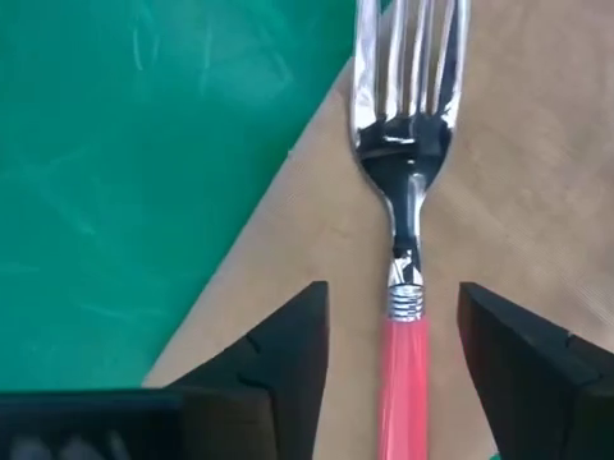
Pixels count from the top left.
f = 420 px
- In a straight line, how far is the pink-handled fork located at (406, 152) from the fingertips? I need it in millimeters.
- approx 39 mm
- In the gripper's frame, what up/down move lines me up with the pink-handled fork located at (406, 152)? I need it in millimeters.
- It's 37 mm up.
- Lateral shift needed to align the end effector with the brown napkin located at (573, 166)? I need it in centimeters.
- My estimate is 4.5 cm to the right.
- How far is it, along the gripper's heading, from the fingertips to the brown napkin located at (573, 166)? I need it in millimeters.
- The brown napkin located at (573, 166): 14 mm.
